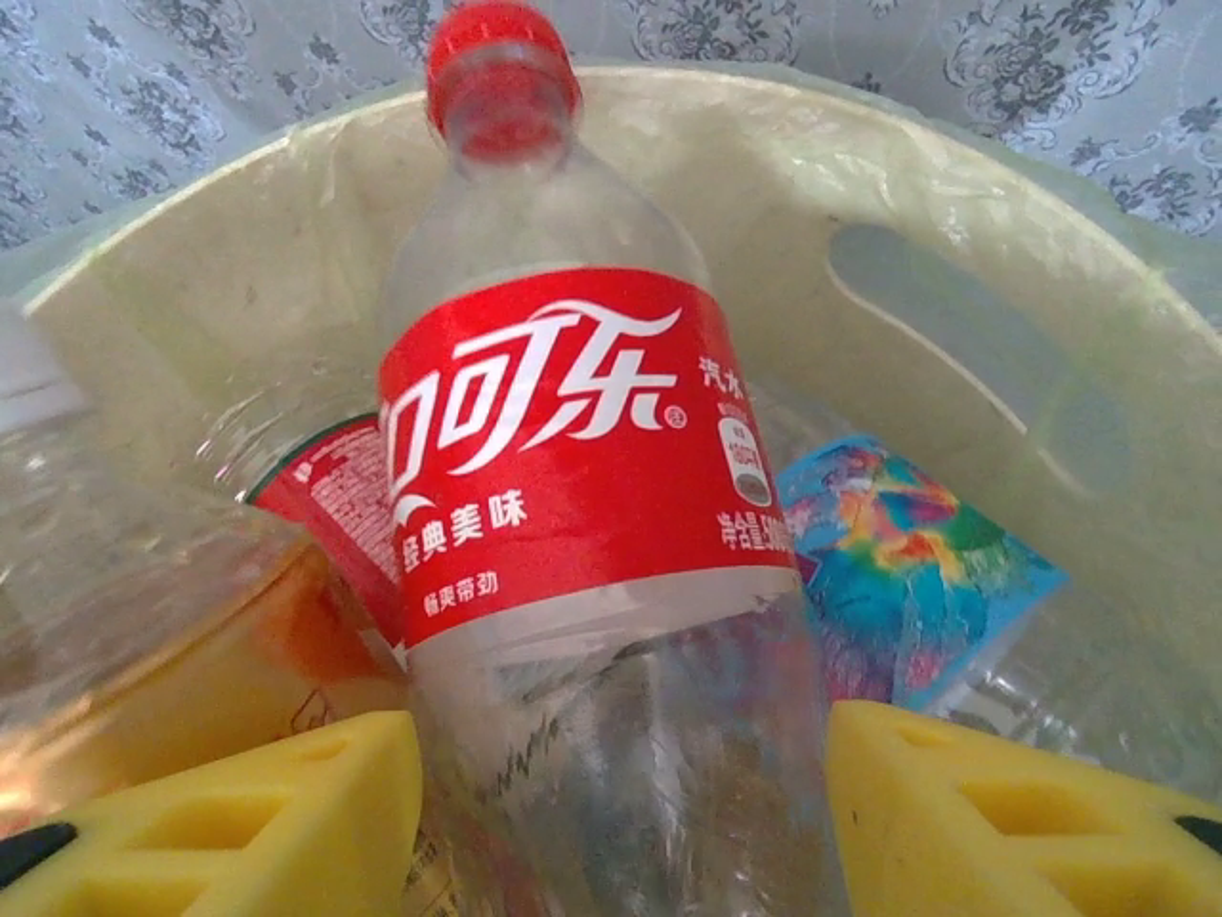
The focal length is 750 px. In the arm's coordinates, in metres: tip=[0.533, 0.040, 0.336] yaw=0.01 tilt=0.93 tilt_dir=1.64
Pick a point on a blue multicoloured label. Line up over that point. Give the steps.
Blue multicoloured label: at (907, 554)
Where the gripper would land: (622, 743)
Gap right in the picture: about 0.049 m
Gap up in the picture: about 0.035 m
Picture right, in the arm's axes = (cos(yaw), sin(yaw)) = (cos(0.01), sin(0.01)) = (1.000, 0.010)
Picture up, in the arm's axes = (-sin(yaw), cos(yaw)) = (-0.010, 1.000)
Move = gap right * picture right + gap up * picture up = 0.049 * (1.000, 0.010) + 0.035 * (-0.010, 1.000) = (0.049, 0.035) m
New position = tip + move = (0.533, 0.040) + (0.049, 0.035) = (0.582, 0.075) m
Length of the move = sqrt(0.049^2 + 0.035^2) = 0.060 m
Already lined up (within 0.02 m)? 0.060 >= 0.02, so no
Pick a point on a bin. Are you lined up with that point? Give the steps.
Bin: at (917, 155)
Where the gripper would land: (622, 743)
Gap right in the picture: about 0.063 m
Gap up in the picture: about 0.116 m
Picture right, in the arm's axes = (cos(yaw), sin(yaw)) = (cos(0.01), sin(0.01)) = (1.000, 0.010)
Picture up, in the arm's axes = (-sin(yaw), cos(yaw)) = (-0.010, 1.000)
Move = gap right * picture right + gap up * picture up = 0.063 * (1.000, 0.010) + 0.116 * (-0.010, 1.000) = (0.062, 0.117) m
New position = tip + move = (0.533, 0.040) + (0.062, 0.117) = (0.595, 0.157) m
Length of the move = sqrt(0.062^2 + 0.117^2) = 0.132 m
Lined up (within 0.02 m)? 0.132 >= 0.02, so no
